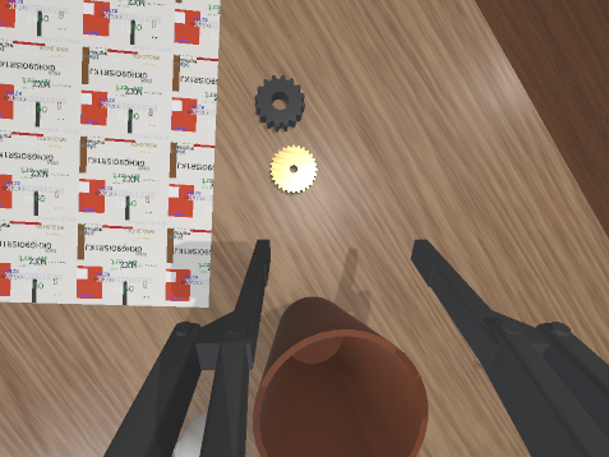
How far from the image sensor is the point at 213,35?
218mm

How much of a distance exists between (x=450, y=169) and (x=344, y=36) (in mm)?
133

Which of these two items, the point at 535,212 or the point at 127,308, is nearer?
the point at 127,308

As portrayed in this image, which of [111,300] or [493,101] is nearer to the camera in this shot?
[111,300]

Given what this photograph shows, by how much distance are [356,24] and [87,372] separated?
334mm

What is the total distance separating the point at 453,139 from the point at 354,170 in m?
0.09

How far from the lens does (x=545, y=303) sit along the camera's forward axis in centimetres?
24.9

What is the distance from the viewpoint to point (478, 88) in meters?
0.24

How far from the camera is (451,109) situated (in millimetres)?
237

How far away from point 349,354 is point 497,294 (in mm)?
136

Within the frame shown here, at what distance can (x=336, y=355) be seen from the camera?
0.23 metres

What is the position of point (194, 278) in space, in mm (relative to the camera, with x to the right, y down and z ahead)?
(-84, 39, 219)

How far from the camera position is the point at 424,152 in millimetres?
236

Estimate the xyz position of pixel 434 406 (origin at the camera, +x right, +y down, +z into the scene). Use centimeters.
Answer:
(10.7, 14.7, 24.1)

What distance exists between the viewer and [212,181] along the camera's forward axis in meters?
0.22

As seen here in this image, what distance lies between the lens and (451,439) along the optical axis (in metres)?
0.24

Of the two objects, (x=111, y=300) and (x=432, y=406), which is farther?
(x=432, y=406)
